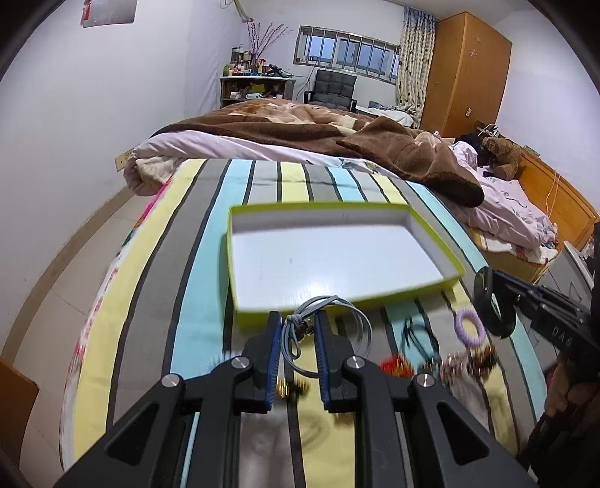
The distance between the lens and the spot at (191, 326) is 18.5 cm.
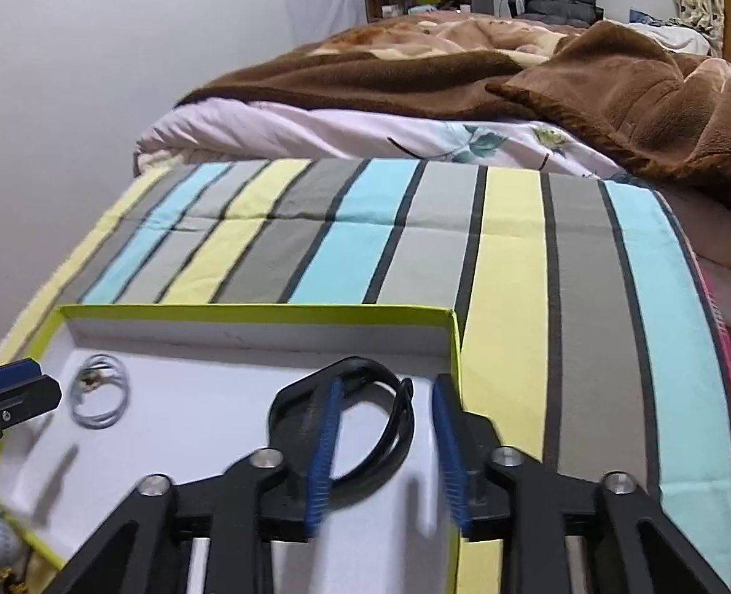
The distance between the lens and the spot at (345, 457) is 15.3 cm.
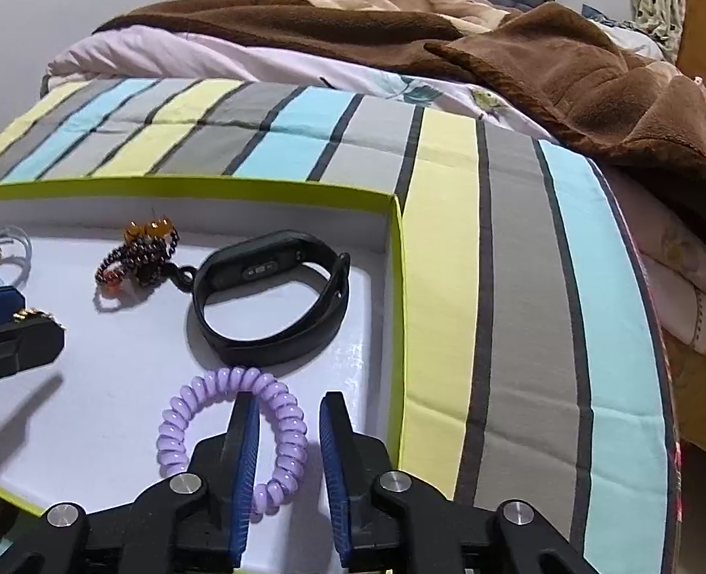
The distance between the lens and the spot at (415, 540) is 6.1 cm.
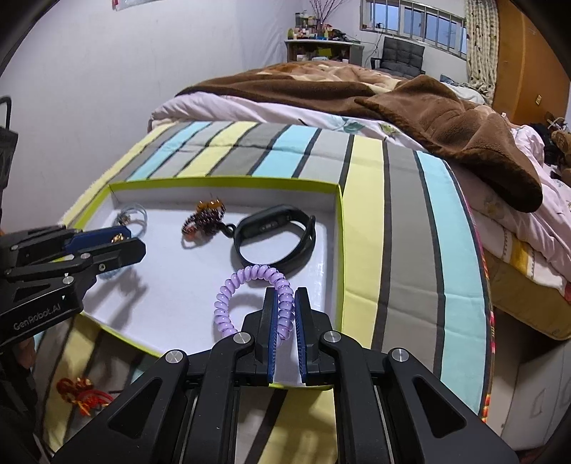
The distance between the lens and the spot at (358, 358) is 6.2 cm.
